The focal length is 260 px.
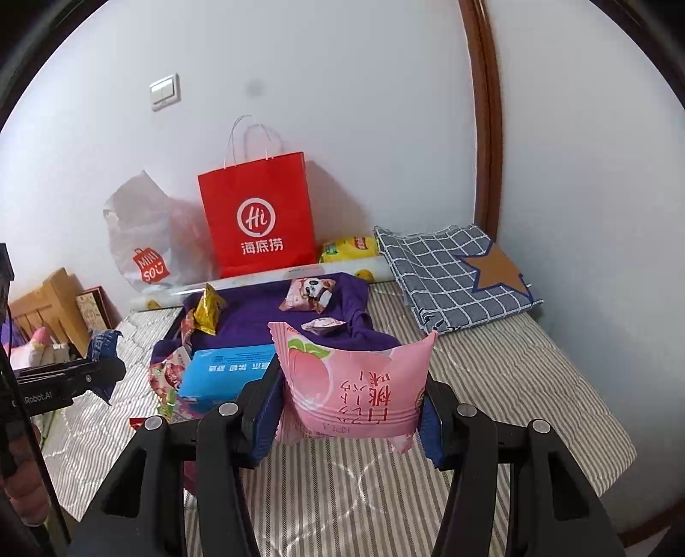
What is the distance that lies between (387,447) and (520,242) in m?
0.56

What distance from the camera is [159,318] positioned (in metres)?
0.49

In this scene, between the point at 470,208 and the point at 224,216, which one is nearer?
the point at 224,216

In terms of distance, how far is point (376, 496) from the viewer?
19.7 centimetres

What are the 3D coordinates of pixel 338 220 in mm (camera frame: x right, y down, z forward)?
(-23, -179, 644)

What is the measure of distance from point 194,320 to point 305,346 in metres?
0.43

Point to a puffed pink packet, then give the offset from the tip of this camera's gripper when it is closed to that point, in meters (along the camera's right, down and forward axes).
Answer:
(355, 386), offset (0.001, -0.007, -0.050)

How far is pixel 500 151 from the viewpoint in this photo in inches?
20.28

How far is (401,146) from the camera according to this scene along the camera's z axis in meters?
0.56

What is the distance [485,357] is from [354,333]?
0.20m

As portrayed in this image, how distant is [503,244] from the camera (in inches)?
24.22

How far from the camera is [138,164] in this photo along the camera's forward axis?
1.573 ft

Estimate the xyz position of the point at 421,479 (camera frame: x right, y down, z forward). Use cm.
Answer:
(7.3, 18.6, 20.7)

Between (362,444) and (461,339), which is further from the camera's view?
(461,339)

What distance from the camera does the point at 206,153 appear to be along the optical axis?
50.5cm

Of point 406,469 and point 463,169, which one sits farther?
point 463,169

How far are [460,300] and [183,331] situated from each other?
0.48 metres

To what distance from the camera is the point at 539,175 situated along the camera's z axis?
412 millimetres
